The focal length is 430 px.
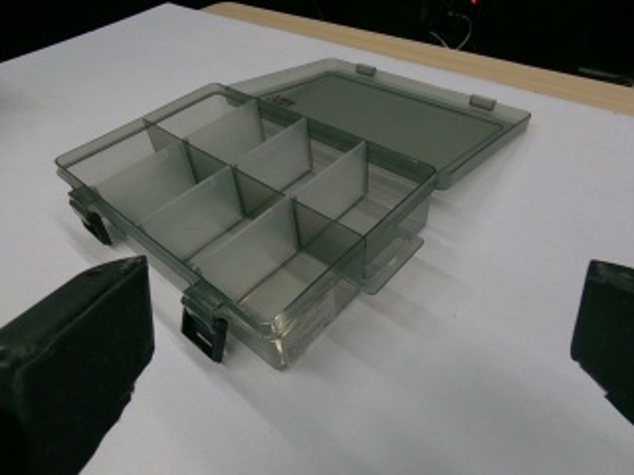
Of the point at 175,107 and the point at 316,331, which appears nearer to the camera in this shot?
the point at 316,331

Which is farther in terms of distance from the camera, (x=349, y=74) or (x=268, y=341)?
(x=349, y=74)

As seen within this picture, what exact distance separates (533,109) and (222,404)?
12.44 inches

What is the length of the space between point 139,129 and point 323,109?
144 millimetres

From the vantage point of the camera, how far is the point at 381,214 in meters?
0.267

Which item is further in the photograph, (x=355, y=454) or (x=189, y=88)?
(x=189, y=88)

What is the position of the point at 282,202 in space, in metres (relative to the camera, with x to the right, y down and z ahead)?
(-0.018, -0.018, 0.220)

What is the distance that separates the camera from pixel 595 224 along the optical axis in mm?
247

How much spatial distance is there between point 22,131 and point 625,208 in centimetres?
47.9

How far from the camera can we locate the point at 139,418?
188 mm

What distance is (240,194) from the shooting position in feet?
0.856

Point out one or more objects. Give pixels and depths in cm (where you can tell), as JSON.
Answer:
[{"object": "dark latch", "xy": [205, 331], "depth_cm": 19.9}, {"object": "box", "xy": [266, 198]}]

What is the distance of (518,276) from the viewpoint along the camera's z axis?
227 mm

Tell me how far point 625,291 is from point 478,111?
0.982 feet

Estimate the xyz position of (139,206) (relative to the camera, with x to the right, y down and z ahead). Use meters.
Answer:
(-0.111, -0.019, 0.270)

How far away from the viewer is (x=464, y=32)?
1.301m

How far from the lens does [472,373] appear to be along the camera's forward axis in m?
0.190

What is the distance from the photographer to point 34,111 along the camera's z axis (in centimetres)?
42.0
